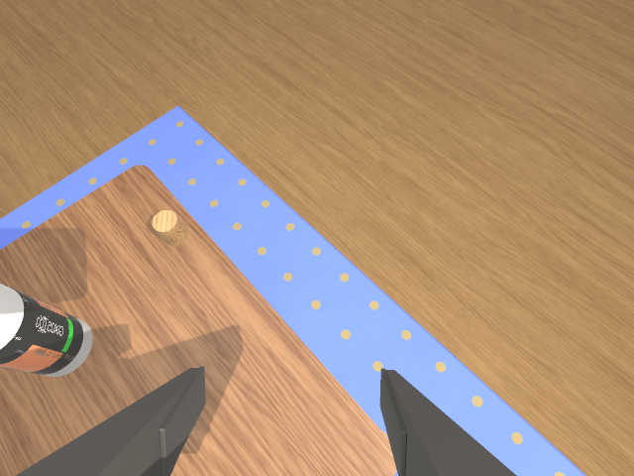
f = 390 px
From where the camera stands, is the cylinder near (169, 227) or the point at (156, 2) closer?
It's the cylinder near (169, 227).
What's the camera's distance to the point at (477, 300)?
1.16 m, roughly.
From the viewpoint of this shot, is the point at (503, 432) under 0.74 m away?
yep
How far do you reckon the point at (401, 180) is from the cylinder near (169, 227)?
Estimated: 1.10 m.
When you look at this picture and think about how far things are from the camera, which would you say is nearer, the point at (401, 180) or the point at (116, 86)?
The point at (401, 180), I think.
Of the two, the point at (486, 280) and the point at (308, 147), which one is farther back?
Farther: the point at (308, 147)
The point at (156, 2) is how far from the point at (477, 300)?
1.88 m
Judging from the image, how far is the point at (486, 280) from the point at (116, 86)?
About 1.56 m.
